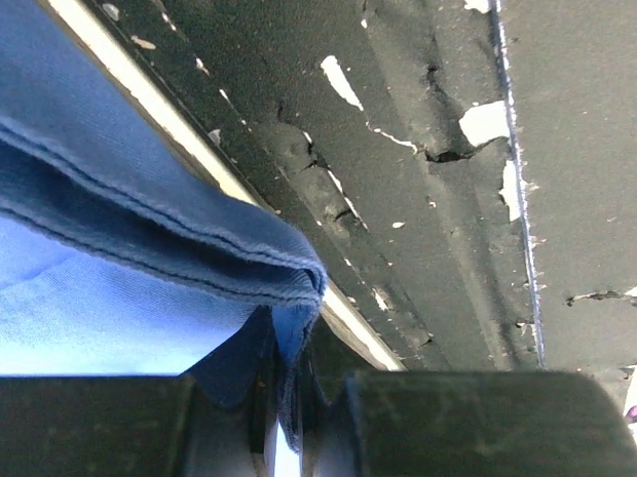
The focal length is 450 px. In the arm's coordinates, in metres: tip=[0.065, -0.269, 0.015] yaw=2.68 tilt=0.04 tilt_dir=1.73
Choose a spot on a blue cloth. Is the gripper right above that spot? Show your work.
Blue cloth: pixel (59, 261)
Spot straight below the gripper: (285, 290)
Offset right in the image ≈ -0.062 m
Offset up in the image ≈ 0.032 m
Image right, in the arm's axes = (cos(yaw), sin(yaw)) = (cos(2.68), sin(2.68)) = (-0.895, 0.445)
Image up, in the arm's axes = (-sin(yaw), cos(yaw)) = (-0.445, -0.895)
Move = offset right · image right + offset up · image up = -0.062 · (-0.895, 0.445) + 0.032 · (-0.445, -0.895) = (0.041, -0.056) m
New position = tip + move = (0.065, -0.269) + (0.041, -0.056) = (0.106, -0.325) m
Distance to move = √(0.041² + (-0.056)²) = 0.069 m
Lined up (within 0.02 m)? 0.069 ≥ 0.02, so no
